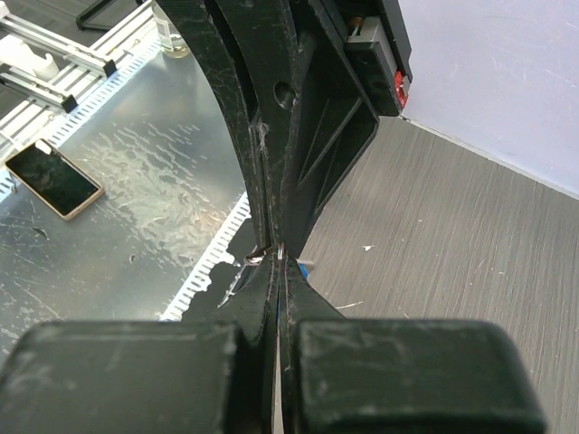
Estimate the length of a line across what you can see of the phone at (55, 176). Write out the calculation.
True size ≈ 7.8 cm
Endpoints: (38, 196), (69, 160)
Apparent size = √((69 − 38)² + (196 − 160)²) = 48 px
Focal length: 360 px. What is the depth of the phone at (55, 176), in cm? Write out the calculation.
Depth = focal length × true size ÷ apparent size = 360 × 7.8 ÷ 48 = 58.5 cm
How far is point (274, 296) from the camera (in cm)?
9.9
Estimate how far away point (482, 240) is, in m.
0.65
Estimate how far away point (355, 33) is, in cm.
12.4
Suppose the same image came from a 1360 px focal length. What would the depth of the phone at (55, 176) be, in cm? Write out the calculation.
Depth = focal length × true size ÷ apparent size = 1360 × 7.8 ÷ 48 = 221.0 cm
